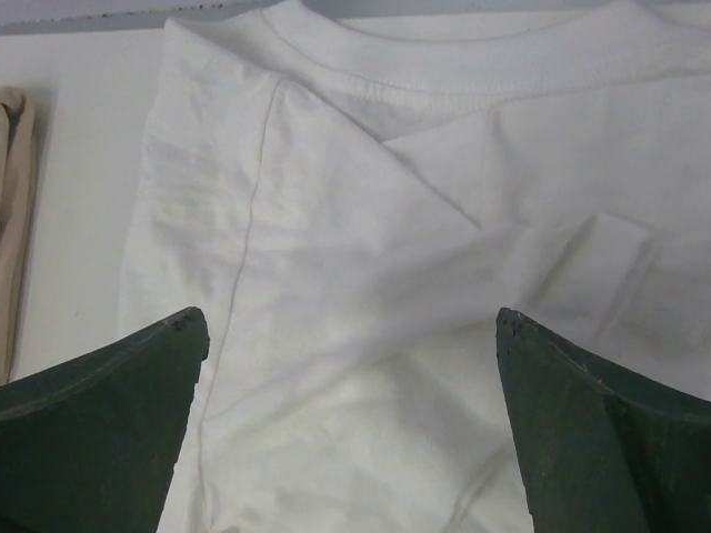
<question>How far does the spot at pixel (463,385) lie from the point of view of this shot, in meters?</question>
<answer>0.175</answer>
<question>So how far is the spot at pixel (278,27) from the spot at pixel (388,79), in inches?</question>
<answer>2.8</answer>
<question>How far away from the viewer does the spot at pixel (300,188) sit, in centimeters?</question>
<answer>21.9</answer>
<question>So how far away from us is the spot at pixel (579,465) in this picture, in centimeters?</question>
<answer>8.7</answer>
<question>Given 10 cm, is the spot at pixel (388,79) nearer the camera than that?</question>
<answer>No.</answer>
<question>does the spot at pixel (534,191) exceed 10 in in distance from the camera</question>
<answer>No.</answer>
